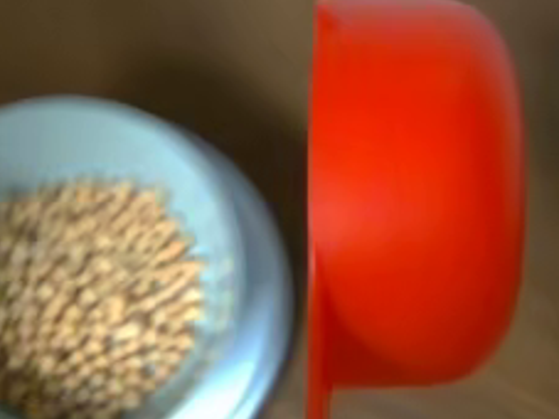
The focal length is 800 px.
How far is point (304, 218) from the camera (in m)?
0.351
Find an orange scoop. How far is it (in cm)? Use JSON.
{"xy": [414, 104], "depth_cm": 9.9}
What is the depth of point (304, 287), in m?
0.343
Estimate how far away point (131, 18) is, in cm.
36.8
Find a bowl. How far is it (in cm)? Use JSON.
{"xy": [52, 139], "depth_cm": 28.0}
